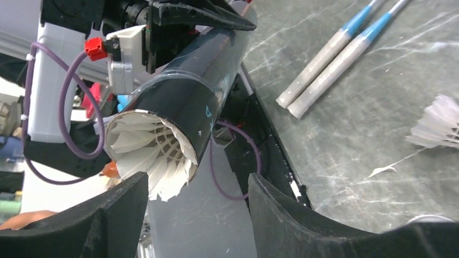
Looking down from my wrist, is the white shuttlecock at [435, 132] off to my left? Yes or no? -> no
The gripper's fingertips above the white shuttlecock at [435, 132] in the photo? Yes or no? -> no
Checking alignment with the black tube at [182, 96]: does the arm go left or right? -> left
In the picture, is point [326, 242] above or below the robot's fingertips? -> below
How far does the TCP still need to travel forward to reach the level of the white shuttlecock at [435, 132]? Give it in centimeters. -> 12.2 centimeters
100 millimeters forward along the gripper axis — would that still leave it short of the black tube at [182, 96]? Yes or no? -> no
